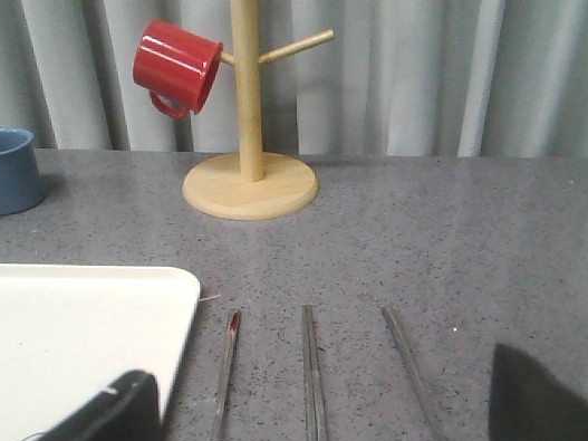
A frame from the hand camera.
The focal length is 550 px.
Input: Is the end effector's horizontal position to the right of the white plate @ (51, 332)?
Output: Yep
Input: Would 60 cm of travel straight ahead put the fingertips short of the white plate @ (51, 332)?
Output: Nope
